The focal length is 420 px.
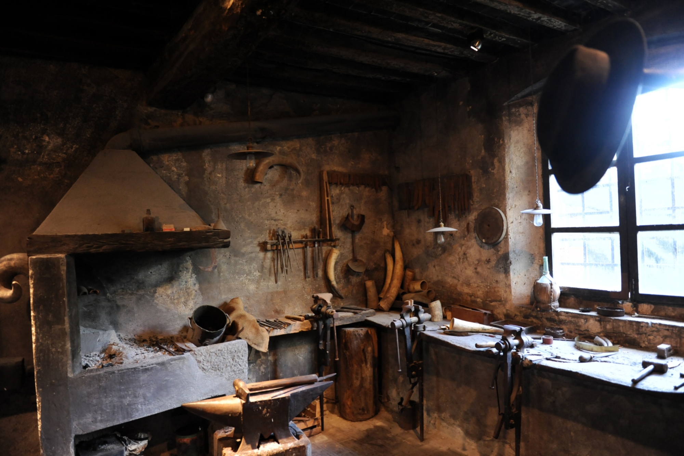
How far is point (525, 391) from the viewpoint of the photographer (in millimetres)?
3646

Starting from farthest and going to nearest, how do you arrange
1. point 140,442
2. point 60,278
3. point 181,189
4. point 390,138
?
1. point 390,138
2. point 181,189
3. point 140,442
4. point 60,278

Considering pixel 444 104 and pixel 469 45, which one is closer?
pixel 469 45

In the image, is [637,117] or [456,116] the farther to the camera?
[456,116]

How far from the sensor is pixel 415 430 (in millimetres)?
4668

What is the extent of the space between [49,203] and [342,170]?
10.9 ft

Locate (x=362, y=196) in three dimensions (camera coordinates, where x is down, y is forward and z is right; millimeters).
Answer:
(-443, 5902, 291)

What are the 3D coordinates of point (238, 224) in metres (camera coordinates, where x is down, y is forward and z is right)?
(-0.04, 4.93, -1.22)

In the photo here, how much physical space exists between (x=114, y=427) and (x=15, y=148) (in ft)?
9.08

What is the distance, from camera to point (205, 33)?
312cm

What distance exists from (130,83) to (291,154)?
1.92m

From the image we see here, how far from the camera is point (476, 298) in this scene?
500 centimetres

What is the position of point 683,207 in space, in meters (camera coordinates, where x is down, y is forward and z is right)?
(-0.18, 3.58, 2.92)

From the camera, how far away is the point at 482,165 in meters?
4.87

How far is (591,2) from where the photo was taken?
3.44m

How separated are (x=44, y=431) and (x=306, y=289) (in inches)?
116

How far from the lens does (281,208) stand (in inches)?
206

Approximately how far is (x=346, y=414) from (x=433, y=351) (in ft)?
4.38

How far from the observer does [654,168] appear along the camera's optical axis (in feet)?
12.3

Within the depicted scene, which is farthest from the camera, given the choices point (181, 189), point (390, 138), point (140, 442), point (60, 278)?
point (390, 138)

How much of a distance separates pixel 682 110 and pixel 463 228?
7.66 ft

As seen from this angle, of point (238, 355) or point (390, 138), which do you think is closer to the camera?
point (238, 355)

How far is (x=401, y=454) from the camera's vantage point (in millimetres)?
4160
